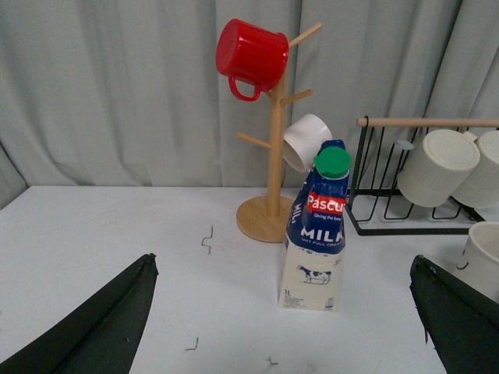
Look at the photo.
1. depth of the cup at (x=252, y=54)
Reply in plain English.
It's roughly 0.360m from the lens.
2. What left-right shift would put the TCP in line with the cup at (x=252, y=54)? Reply in plain English.
Around 0.005m left.
